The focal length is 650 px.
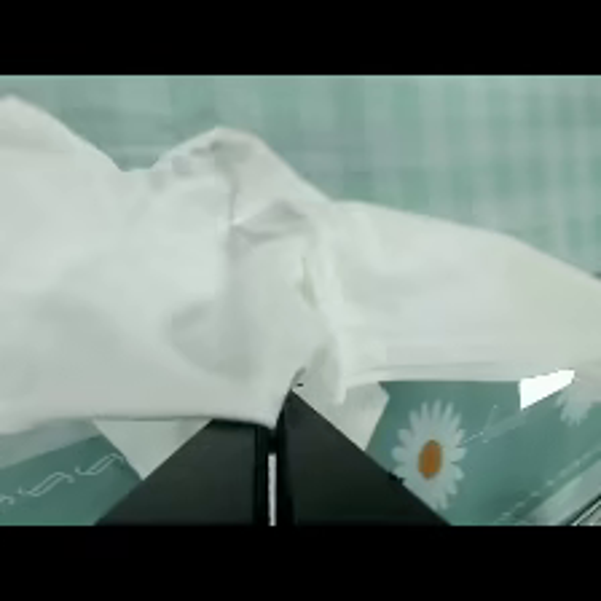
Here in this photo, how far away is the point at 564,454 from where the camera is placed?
2.715 feet

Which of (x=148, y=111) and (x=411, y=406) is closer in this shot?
(x=148, y=111)

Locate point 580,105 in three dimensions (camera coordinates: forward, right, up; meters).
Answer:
(0.858, 0.401, 0.273)

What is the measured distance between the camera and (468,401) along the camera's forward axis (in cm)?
67.7

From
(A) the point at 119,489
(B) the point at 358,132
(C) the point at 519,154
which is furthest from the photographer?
(C) the point at 519,154

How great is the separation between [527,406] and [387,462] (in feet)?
0.852

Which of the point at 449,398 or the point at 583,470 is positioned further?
the point at 583,470

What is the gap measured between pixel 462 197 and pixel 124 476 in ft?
1.471

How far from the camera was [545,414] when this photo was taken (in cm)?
79.1

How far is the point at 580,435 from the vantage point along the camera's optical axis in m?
0.858

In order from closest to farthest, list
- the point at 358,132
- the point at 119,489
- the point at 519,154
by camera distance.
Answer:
the point at 119,489 < the point at 358,132 < the point at 519,154

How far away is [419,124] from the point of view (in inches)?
24.70

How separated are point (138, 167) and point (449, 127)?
1.205 ft

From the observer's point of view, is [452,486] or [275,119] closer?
[275,119]

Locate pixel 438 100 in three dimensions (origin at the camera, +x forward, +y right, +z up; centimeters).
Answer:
(64.8, 16.0, 21.2)

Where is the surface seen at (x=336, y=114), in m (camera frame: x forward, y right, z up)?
(0.551, 0.049, 0.169)

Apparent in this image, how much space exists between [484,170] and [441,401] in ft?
0.843

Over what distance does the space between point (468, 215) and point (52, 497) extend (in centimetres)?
49.3

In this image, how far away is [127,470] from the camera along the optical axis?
16.44 inches

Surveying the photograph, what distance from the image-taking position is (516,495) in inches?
29.40

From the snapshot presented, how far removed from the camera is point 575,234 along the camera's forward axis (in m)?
0.841

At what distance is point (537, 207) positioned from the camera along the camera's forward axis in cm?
77.6

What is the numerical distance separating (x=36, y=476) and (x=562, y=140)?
0.740 metres
